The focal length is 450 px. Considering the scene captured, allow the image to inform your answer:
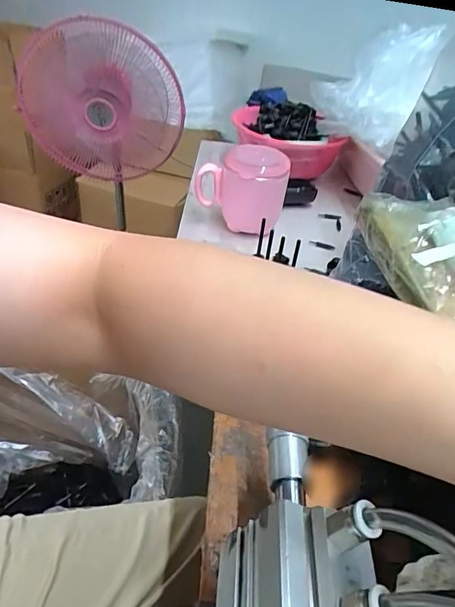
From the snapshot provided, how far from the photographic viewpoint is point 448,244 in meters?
0.273

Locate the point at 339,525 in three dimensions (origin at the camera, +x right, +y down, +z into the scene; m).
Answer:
(0.046, 0.092, 0.185)

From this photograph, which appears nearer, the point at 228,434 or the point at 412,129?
the point at 228,434

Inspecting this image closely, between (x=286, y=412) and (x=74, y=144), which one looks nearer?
(x=286, y=412)

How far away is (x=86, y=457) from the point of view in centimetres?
89.1

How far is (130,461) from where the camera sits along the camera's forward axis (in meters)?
0.778

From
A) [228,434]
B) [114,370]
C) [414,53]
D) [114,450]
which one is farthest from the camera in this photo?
[114,450]

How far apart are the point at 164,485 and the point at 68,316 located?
1.435 feet

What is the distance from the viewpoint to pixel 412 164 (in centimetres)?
39.4

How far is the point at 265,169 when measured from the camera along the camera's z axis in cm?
51.1

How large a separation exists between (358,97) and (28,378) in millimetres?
654

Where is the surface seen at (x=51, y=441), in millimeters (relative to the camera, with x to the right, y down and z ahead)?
(-339, 265, 861)

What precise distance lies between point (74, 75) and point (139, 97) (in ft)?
0.460

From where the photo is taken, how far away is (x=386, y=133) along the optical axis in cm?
56.7

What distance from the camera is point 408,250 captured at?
0.282 metres

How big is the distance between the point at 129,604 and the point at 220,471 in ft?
0.599

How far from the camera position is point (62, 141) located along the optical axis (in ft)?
3.321

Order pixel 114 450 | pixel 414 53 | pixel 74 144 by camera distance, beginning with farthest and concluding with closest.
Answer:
pixel 74 144
pixel 114 450
pixel 414 53

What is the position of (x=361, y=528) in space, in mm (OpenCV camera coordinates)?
(54, 90, 180)

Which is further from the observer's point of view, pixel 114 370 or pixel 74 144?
pixel 74 144

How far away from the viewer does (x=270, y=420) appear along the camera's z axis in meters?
0.172

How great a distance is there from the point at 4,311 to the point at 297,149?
539 millimetres

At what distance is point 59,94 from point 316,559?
3.440 feet
